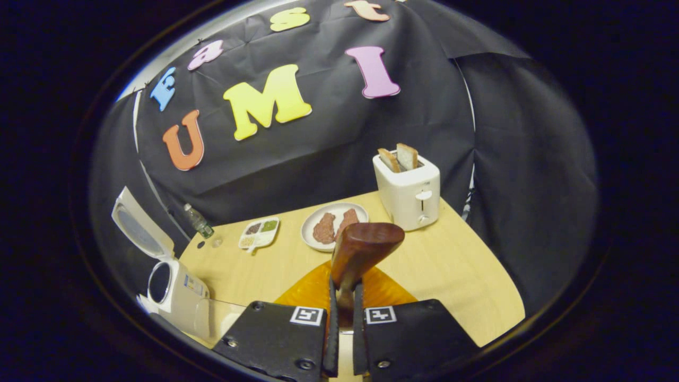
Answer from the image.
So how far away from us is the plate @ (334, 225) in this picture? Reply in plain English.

Looking through the camera, the plate @ (334, 225) is about 506 millimetres away.

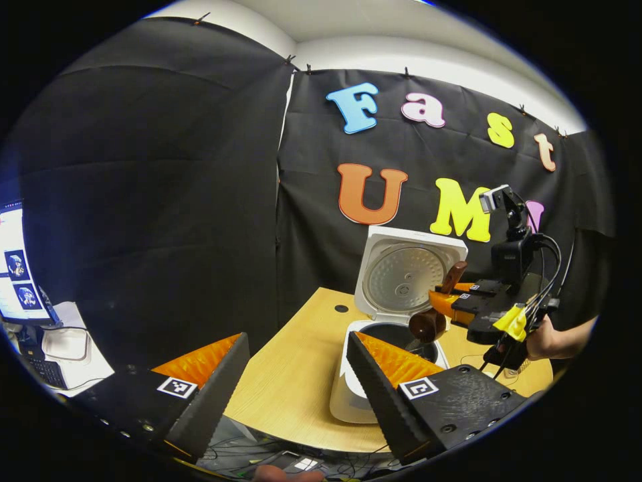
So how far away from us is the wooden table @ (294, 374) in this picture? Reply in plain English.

Looking through the camera, the wooden table @ (294, 374) is about 397 millimetres away.

